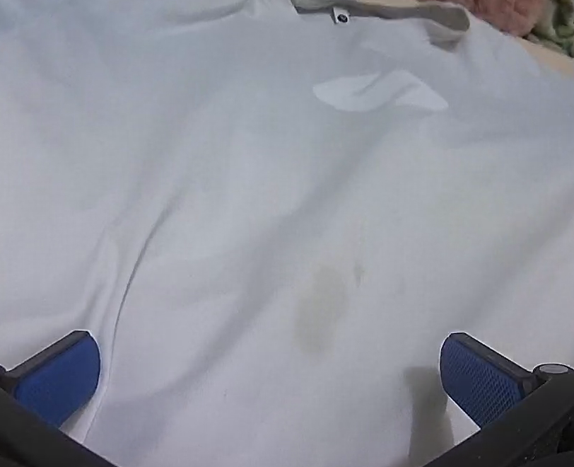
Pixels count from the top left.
the spot at column 68, row 49 depth value (mm) = 278
extra depth of the spot at column 13, row 207 over the spot at column 571, row 385 (mm) = 99
depth at the spot at column 132, row 135 (mm) = 246
the spot at column 0, row 273 to the spot at column 77, row 390 depth separation (mm) = 42
distance from camera to the spot at column 399, row 360 (mm) = 185
